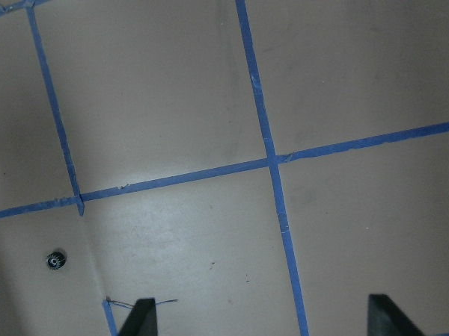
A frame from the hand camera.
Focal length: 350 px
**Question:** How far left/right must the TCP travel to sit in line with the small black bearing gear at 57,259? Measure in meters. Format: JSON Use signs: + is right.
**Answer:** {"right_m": -0.243}

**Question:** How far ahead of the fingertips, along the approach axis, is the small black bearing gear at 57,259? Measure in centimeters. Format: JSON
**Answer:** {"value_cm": 28.4}

